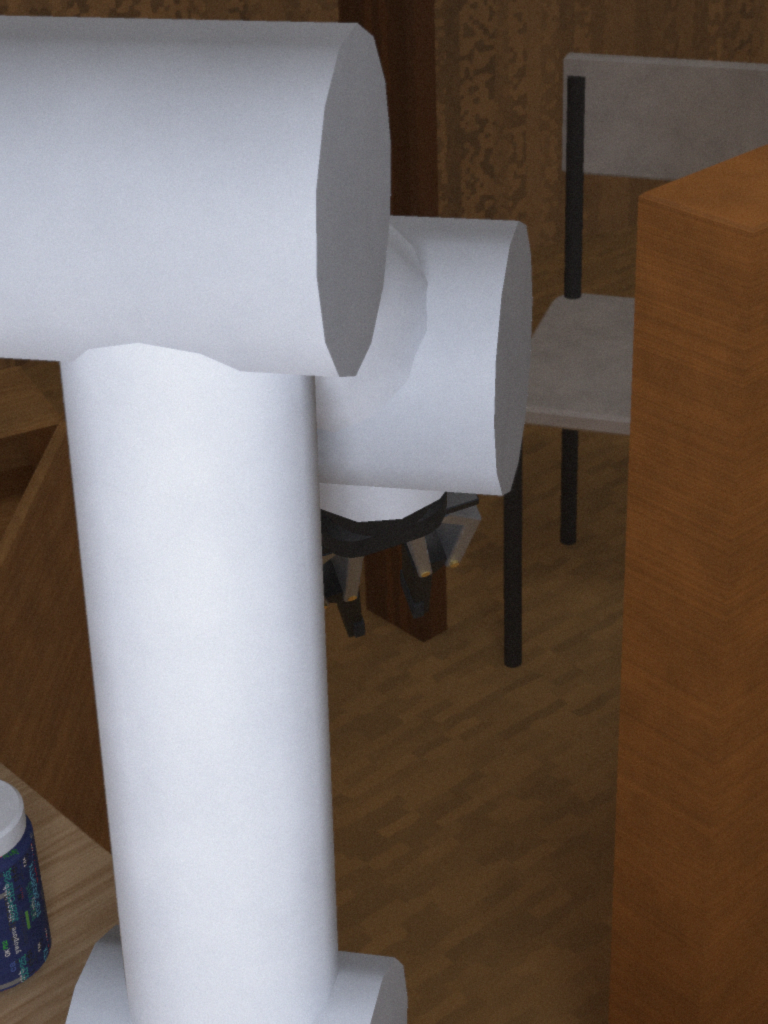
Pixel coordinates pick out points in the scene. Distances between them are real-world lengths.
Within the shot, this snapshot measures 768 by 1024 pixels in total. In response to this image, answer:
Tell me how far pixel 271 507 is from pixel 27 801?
607 millimetres

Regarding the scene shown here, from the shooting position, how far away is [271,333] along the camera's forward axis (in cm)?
52.8

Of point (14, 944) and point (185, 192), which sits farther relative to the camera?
point (14, 944)

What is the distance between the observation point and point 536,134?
4210mm

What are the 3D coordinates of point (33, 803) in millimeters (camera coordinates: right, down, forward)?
(-214, 178, 1129)

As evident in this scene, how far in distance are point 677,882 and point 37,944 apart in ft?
3.43

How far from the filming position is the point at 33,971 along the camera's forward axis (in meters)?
0.99

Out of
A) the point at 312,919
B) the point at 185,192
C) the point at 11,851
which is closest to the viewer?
the point at 185,192

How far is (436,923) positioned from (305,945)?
1772mm

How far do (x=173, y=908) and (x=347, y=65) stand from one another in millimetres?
293

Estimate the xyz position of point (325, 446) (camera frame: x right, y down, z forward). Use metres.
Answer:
(-0.022, -0.024, 0.685)

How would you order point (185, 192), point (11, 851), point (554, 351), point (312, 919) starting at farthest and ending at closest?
point (554, 351)
point (11, 851)
point (312, 919)
point (185, 192)

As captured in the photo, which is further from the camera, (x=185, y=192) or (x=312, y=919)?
(x=312, y=919)

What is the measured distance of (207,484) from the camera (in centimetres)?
56.5

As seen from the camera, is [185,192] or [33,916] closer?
[185,192]

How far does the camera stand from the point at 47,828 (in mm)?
1108

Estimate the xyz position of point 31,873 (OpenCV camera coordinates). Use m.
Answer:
(-0.185, 0.190, 0.972)

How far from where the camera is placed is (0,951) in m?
0.97

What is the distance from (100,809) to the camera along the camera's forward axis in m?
2.32

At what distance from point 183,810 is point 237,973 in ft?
0.23

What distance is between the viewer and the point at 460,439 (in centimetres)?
67.0

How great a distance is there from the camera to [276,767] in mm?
619
